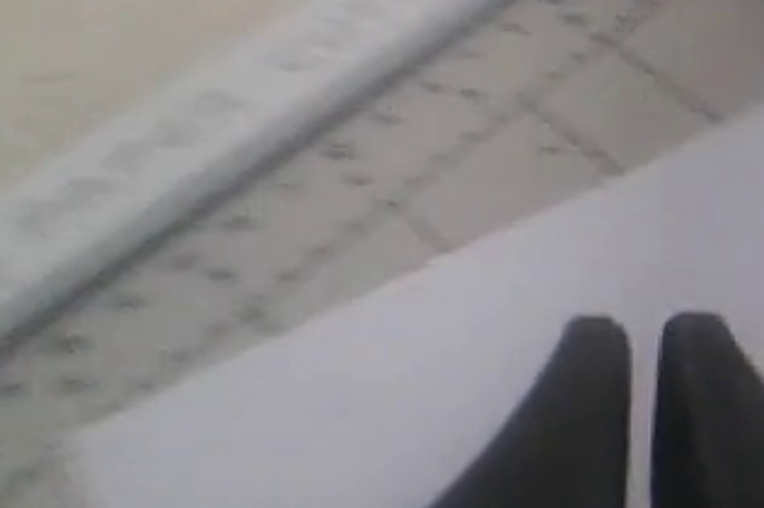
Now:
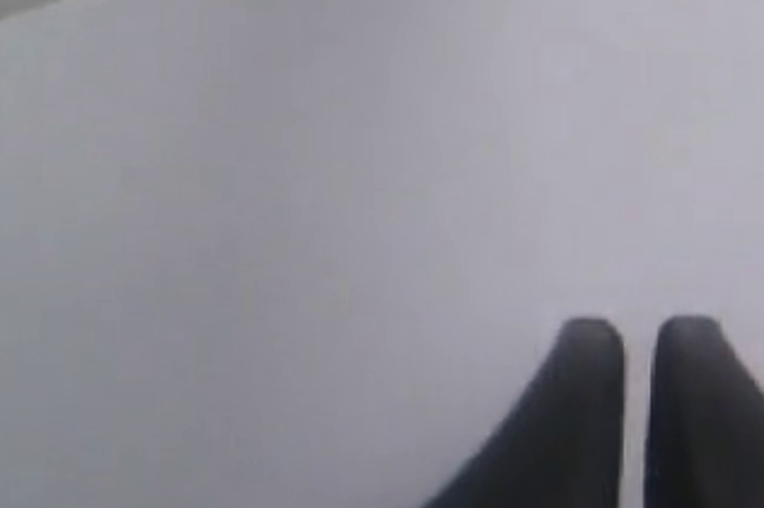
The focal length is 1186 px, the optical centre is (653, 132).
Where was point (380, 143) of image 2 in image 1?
out of view
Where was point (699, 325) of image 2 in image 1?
on the gripper
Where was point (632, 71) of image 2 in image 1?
out of view
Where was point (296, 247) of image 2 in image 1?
hidden
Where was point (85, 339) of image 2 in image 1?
out of view
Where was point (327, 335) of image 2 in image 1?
out of view
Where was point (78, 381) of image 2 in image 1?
out of view
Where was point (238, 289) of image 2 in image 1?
out of view
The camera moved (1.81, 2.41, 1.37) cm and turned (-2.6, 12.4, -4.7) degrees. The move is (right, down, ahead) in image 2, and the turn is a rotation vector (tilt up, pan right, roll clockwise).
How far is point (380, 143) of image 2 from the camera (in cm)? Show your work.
Match in image 1: out of view, so can't triangulate
Estimated depth: about 16.5 cm
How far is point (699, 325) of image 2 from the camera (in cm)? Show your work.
Match in image 1: it moves with the camera, so can't triangulate
Estimated depth: about 11.3 cm
